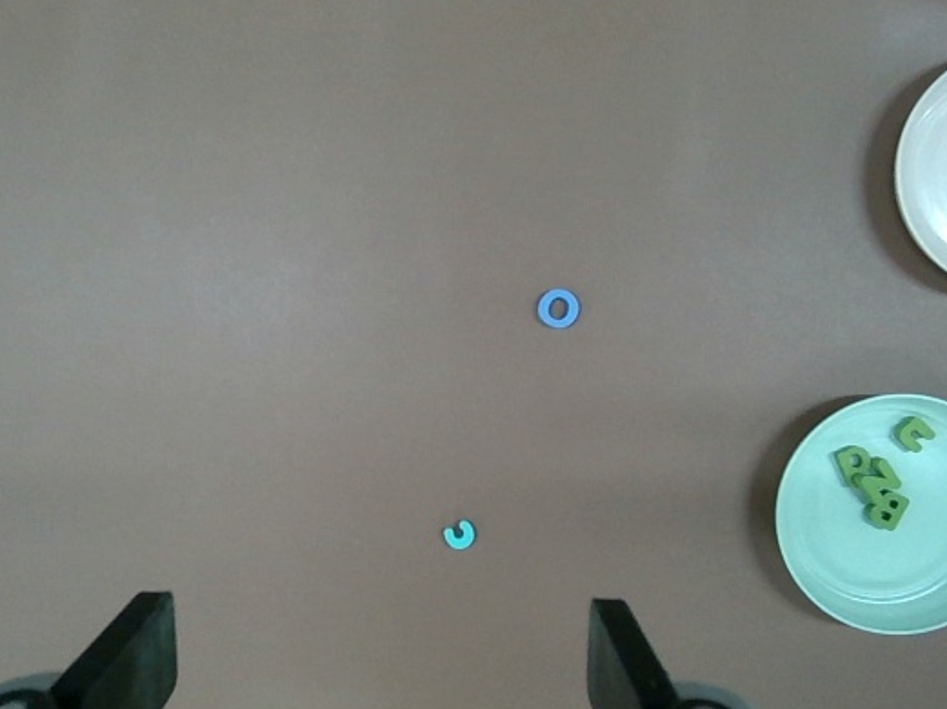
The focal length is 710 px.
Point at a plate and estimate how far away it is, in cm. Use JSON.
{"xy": [924, 575], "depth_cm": 58.9}
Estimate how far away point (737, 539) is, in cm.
60.1
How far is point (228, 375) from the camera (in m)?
0.614
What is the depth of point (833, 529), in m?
0.592
